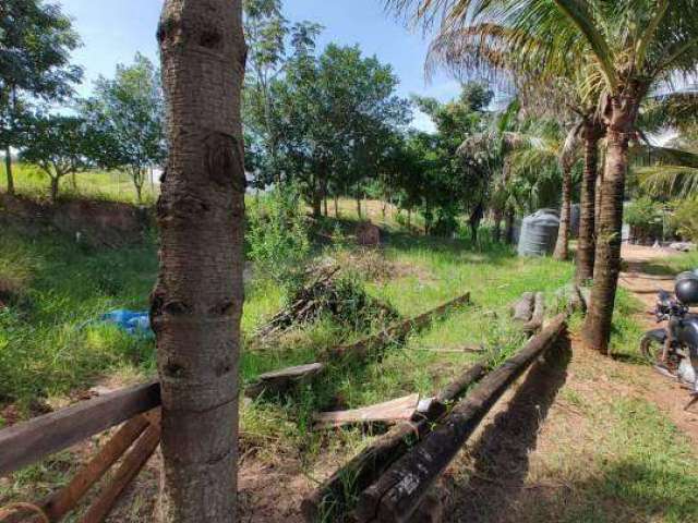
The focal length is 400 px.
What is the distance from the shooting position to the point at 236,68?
1.12 m

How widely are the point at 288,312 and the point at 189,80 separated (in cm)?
430

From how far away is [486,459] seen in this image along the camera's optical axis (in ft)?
9.23

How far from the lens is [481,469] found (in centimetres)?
271

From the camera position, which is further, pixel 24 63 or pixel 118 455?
pixel 24 63

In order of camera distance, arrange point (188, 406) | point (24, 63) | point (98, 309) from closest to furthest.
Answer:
point (188, 406), point (98, 309), point (24, 63)

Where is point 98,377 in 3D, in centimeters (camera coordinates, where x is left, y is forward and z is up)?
(228, 361, -106)

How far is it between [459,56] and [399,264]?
5486mm

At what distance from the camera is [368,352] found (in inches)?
171

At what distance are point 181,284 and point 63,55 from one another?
12.0 metres

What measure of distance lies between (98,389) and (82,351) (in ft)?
2.51

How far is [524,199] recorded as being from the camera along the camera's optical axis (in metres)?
17.7

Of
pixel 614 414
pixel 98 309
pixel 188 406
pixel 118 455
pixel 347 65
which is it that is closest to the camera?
pixel 188 406

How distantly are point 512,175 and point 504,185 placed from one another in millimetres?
741

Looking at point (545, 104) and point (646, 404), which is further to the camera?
point (545, 104)

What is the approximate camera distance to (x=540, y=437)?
3.09 metres

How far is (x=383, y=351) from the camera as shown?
4.48 m

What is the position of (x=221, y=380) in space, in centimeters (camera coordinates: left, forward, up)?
(38, 118, -36)

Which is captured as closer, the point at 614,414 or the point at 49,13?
the point at 614,414

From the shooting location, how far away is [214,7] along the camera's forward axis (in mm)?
1042

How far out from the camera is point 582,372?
4.24 m

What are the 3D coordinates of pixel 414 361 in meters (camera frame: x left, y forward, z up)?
(-0.71, 4.28, -1.08)

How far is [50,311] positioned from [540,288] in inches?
328
